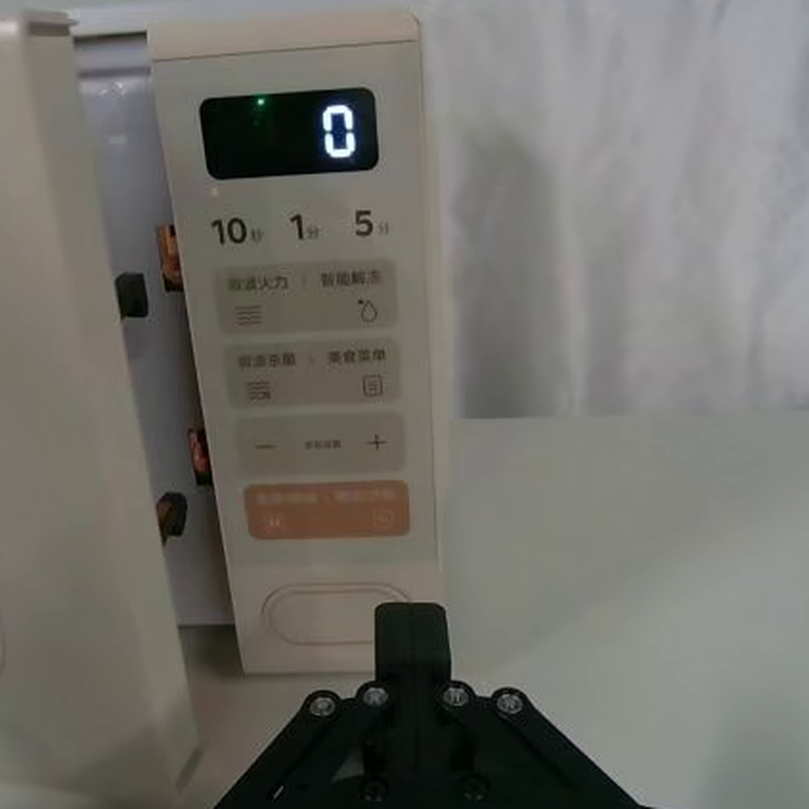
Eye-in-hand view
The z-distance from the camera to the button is 28.8 centimetres.
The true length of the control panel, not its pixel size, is 23.7 centimetres.
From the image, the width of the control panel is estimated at 7.9 centimetres.
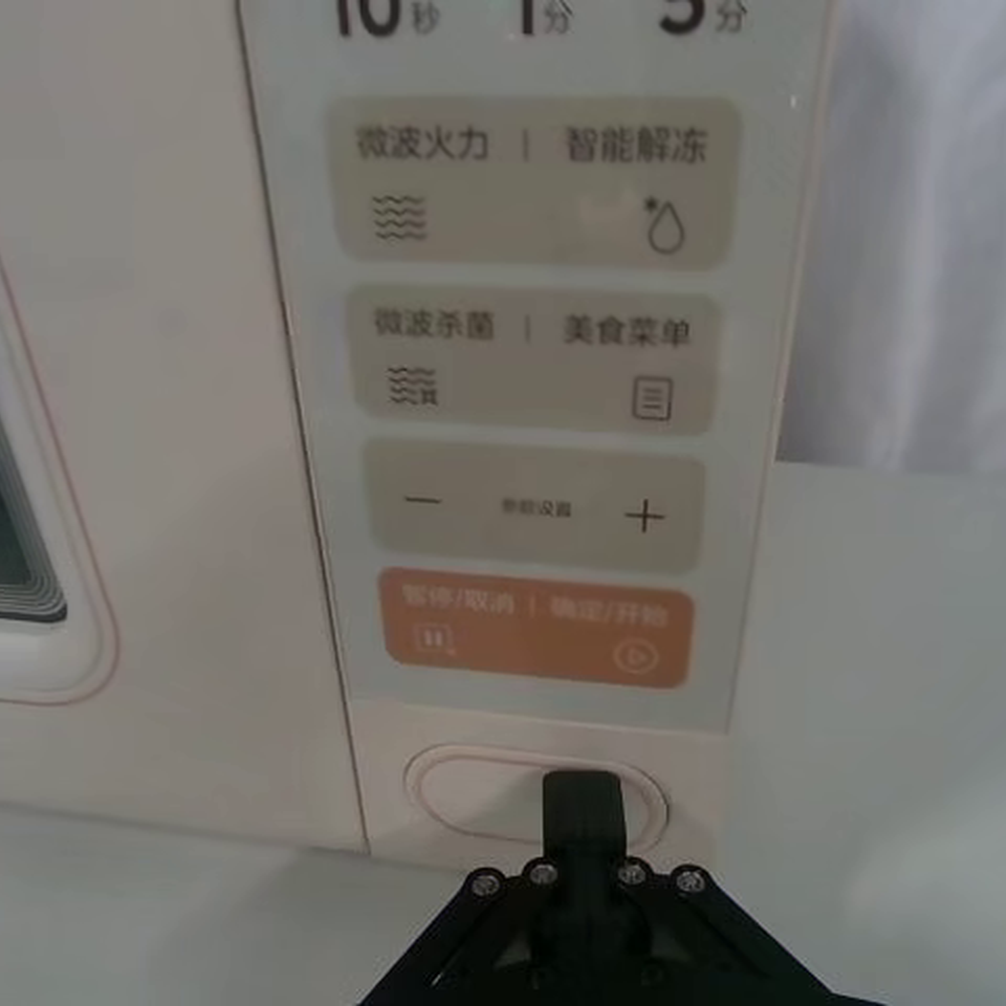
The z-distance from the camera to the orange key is 15.5 centimetres.
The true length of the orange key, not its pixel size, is 5.8 centimetres.
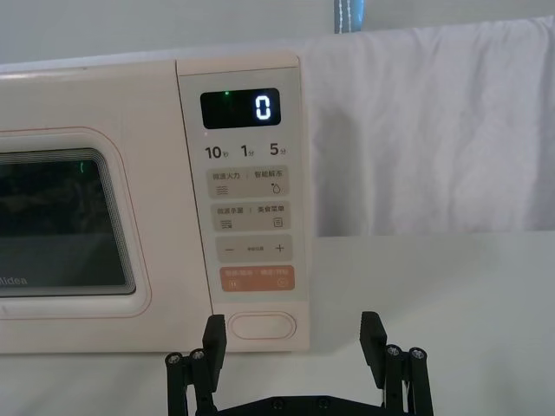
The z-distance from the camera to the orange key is 27.2 centimetres.
